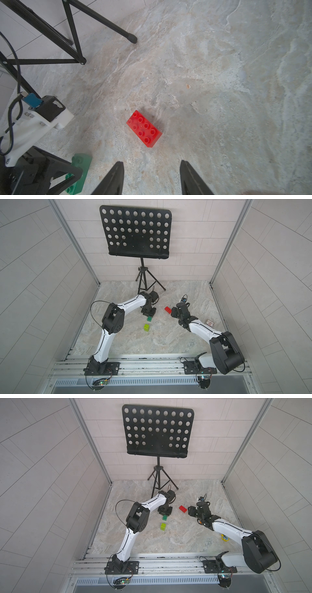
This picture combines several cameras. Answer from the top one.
How far do I need to slide sideways to line up with the red rectangle brick seen at (144, 129)? Left by 1.4 centimetres
Quick check: fingertips to the red rectangle brick seen at (144, 129), along the approach axis, how far? Roughly 9.3 centimetres
